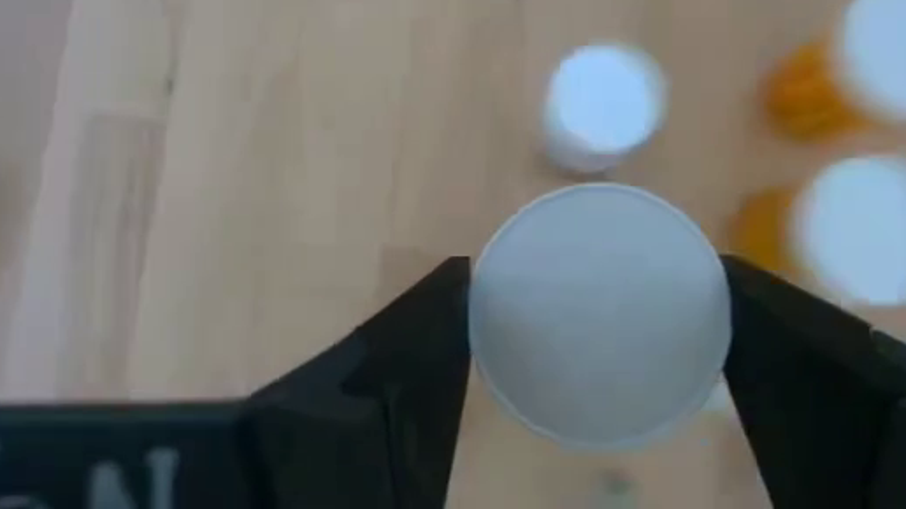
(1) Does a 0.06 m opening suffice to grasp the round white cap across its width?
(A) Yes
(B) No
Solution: A
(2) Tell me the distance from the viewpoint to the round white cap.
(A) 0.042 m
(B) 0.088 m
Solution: B
